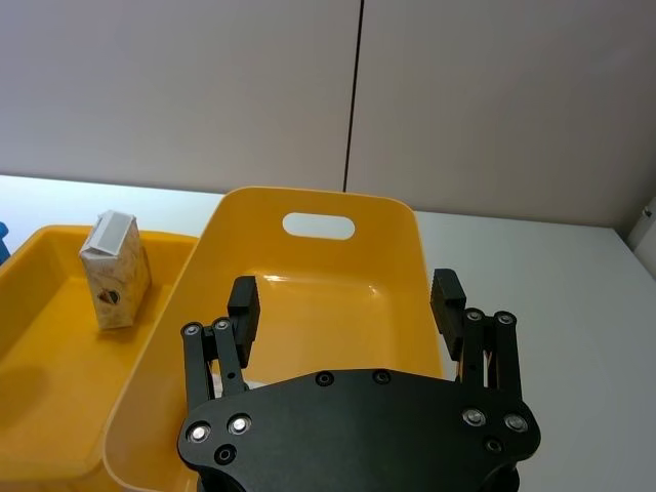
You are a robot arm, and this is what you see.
> Farther one, the surface at x=492, y=201 or the surface at x=507, y=80? Answer in JSON.
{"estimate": "surface at x=492, y=201"}
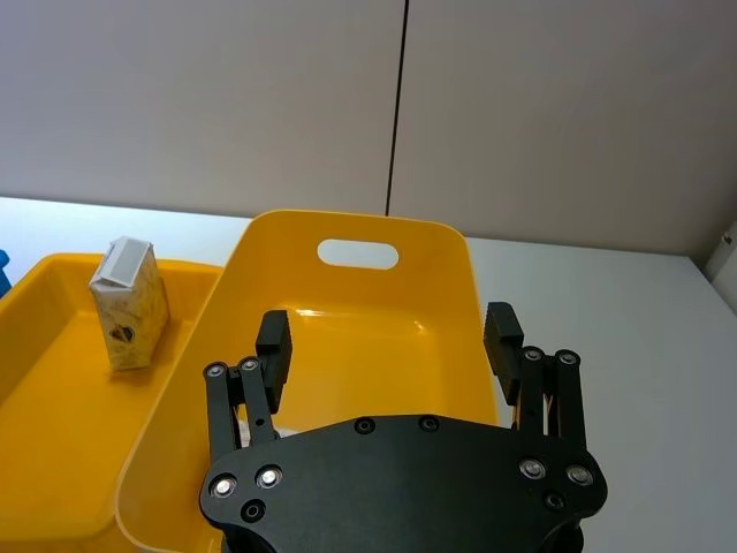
> Farther one, the surface at x=259, y=201 or the surface at x=428, y=517? Answer in JSON.
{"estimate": "surface at x=259, y=201"}
